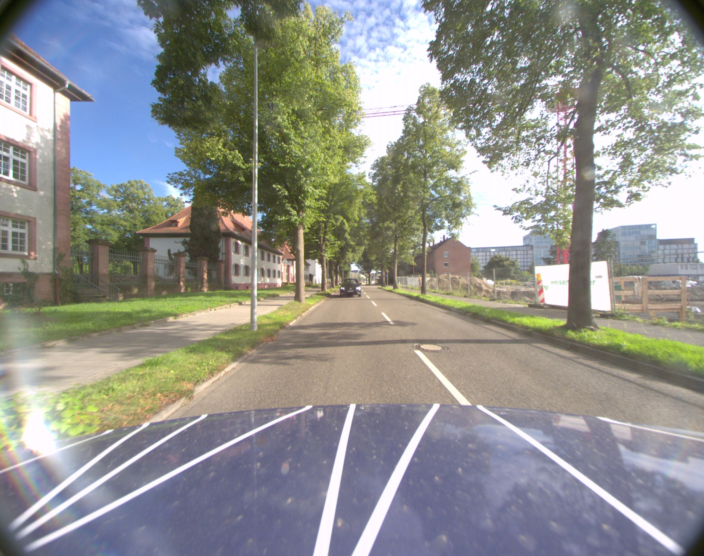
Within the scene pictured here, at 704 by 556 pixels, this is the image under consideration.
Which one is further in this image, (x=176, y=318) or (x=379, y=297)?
(x=379, y=297)

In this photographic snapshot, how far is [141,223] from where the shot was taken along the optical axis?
3700 cm

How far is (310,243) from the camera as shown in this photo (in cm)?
2561

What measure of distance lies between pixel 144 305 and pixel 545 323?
17.1 m

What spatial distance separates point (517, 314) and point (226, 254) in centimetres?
2857

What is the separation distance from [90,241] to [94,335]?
1292 cm

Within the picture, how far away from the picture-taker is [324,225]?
88.0 ft

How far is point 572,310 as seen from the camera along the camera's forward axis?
6.02 m

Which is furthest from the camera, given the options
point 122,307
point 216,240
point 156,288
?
point 216,240

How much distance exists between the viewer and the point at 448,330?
8053 mm

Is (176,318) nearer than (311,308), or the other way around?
(176,318)

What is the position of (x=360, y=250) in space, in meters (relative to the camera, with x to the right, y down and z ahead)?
(1.99, -8.87, 72.58)

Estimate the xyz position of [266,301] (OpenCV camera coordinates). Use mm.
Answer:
(-5993, 1446, 17052)

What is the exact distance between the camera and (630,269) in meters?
7.76

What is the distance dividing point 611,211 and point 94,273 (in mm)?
24090

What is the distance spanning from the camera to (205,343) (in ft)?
20.6

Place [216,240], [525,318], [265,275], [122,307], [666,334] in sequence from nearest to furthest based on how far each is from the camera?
1. [666,334]
2. [525,318]
3. [122,307]
4. [216,240]
5. [265,275]

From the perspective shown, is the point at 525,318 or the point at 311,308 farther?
the point at 311,308

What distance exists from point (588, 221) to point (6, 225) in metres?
21.6

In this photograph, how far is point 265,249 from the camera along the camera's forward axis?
4295cm

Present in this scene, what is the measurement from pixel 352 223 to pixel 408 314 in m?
19.1

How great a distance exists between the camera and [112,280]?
17648 mm

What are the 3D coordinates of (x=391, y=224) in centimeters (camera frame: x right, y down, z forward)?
(445, -657, 2889)
